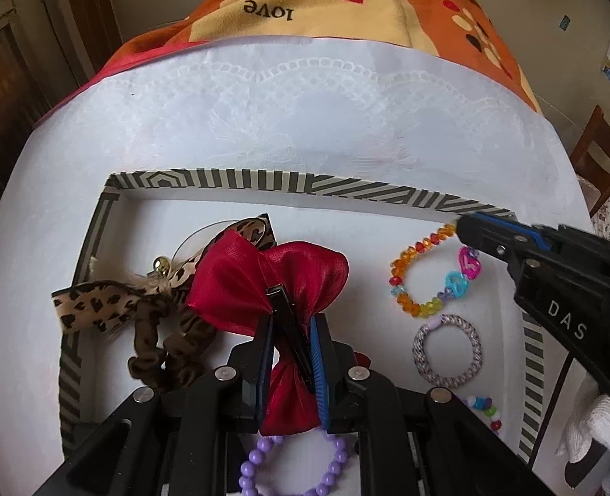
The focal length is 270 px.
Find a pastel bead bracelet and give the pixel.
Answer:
(486, 410)

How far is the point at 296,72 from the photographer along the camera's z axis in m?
0.193

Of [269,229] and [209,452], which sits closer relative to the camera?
[209,452]

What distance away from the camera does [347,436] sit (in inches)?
5.29

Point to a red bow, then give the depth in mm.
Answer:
[267,283], 118 mm

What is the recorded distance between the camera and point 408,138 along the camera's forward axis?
0.656ft

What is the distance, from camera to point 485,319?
0.176m

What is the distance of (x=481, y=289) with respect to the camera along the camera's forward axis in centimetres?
18.6

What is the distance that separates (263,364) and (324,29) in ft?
0.918

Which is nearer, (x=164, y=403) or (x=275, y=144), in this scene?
(x=164, y=403)

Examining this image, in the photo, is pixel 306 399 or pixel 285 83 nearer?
pixel 306 399

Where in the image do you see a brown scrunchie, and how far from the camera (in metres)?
(158, 353), 0.118 metres

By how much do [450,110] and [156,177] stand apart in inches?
10.29

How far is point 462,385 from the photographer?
6.03 inches

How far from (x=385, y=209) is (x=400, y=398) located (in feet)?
0.486

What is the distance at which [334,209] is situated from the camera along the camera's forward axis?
0.194 meters

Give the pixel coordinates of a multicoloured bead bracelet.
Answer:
(416, 283)

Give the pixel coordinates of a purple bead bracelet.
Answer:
(293, 491)

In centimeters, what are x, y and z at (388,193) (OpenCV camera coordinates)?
(5.7, -3.8, 17.6)

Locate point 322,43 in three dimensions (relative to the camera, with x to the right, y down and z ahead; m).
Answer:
(0.018, -0.189, 0.196)

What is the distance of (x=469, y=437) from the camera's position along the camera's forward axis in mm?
48

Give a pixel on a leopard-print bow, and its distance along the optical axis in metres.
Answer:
(97, 309), 0.112 metres

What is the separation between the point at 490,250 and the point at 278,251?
0.366ft
